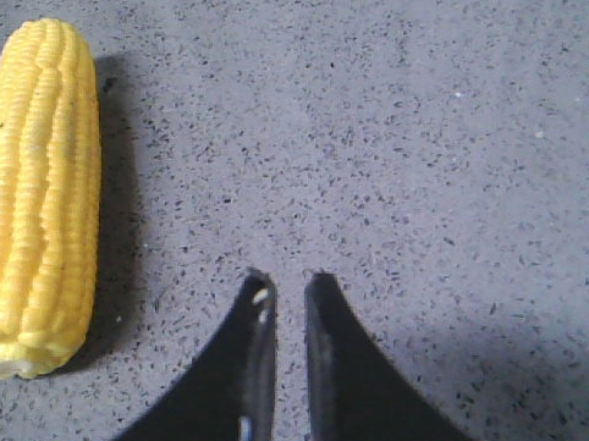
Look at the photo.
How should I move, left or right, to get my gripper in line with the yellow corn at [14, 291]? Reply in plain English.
Going by the photo, left.
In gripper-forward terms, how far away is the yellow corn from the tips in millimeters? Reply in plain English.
61 mm in the pointing direction.
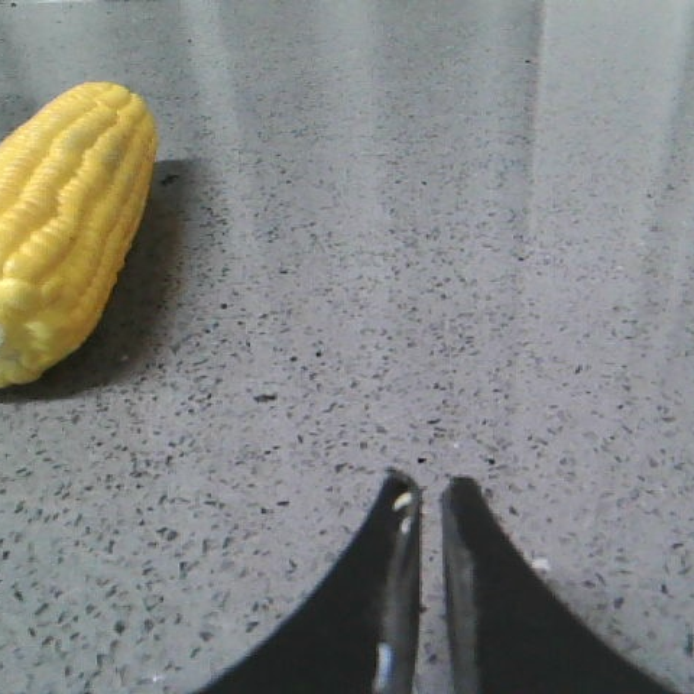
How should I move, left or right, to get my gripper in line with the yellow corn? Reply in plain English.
Going by the photo, left.
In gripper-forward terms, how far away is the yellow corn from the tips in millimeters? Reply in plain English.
105 mm in the pointing direction.
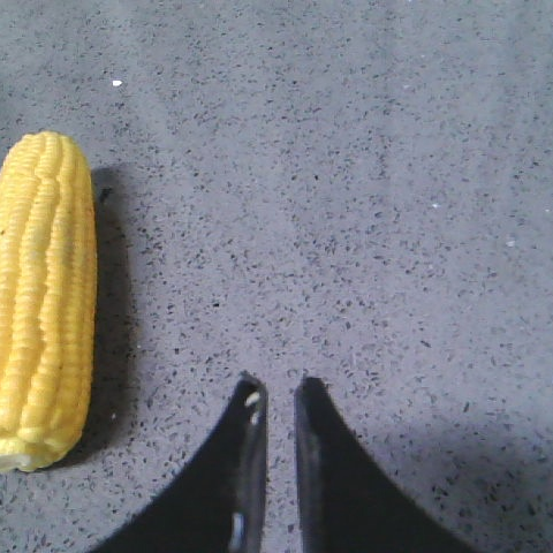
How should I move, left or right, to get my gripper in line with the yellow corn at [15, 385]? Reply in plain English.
Going by the photo, left.
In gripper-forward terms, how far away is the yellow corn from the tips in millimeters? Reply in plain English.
61 mm in the pointing direction.
